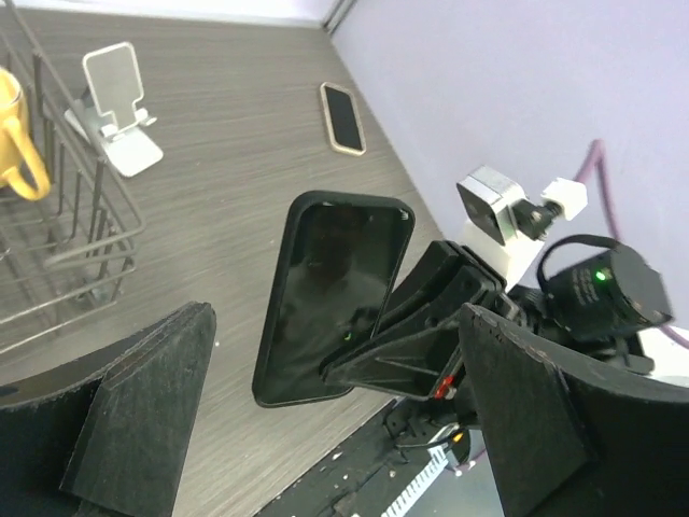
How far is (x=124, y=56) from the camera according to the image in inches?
18.48

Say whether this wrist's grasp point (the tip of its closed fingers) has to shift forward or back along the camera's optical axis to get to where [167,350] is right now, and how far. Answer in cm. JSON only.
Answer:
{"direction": "back", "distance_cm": 4.0}

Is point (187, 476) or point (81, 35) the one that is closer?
point (187, 476)

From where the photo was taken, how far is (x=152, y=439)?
0.100 metres

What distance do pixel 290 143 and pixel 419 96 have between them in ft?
0.994

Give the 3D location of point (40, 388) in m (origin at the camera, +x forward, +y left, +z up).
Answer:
(0.074, 0.054, -0.022)

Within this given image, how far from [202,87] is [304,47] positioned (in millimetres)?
277

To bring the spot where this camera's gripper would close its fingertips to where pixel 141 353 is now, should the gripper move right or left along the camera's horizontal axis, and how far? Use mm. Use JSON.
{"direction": "left", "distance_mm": 43}

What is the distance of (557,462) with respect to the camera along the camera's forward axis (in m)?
0.083

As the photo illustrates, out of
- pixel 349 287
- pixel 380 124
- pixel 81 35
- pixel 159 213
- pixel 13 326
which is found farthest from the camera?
pixel 380 124

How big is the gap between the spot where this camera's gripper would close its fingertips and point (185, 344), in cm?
5.1

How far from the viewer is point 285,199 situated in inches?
26.15

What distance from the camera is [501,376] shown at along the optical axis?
0.366 feet

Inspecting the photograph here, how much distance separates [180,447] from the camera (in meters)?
0.118

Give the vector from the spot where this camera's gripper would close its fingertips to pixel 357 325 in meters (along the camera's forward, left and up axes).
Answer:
(0.119, -0.011, -0.023)

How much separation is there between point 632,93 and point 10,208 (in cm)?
81.1

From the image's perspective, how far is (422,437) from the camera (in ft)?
2.035

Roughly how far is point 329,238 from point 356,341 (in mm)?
86

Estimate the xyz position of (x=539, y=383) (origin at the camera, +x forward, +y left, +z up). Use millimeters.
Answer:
(90, -42, -27)

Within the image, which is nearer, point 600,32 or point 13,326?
point 13,326

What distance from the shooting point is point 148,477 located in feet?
0.322

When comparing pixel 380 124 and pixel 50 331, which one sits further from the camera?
pixel 380 124

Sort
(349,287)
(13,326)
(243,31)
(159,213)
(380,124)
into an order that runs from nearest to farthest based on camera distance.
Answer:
(349,287), (13,326), (159,213), (243,31), (380,124)

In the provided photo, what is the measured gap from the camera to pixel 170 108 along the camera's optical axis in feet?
2.004

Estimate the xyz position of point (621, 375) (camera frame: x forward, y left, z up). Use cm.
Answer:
(8.3, -5.5, -2.3)

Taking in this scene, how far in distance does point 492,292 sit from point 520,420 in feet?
0.567

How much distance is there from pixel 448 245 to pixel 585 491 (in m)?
0.232
